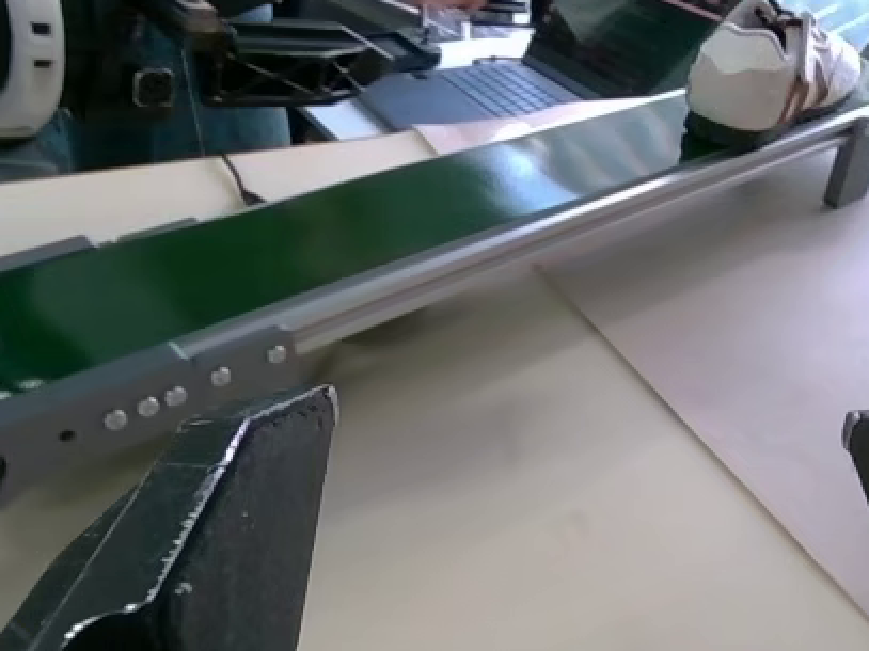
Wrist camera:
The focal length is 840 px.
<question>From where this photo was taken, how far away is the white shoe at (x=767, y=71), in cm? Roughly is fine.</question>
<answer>About 40 cm.</answer>
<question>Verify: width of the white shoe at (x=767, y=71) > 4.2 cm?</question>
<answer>Yep</answer>
